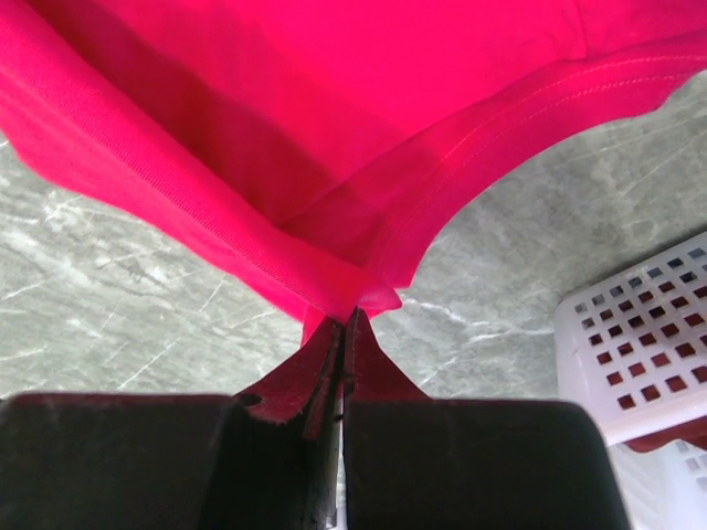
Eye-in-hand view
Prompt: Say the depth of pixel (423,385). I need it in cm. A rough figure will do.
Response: 34 cm.

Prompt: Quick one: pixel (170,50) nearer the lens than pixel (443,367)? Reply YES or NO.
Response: YES.

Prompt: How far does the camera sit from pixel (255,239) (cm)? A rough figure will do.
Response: 20 cm.

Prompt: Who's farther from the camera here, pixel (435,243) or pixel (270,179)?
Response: Pixel (435,243).

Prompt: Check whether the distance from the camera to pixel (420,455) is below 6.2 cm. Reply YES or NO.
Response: YES.

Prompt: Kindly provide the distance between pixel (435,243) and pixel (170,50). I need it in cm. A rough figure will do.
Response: 16 cm.

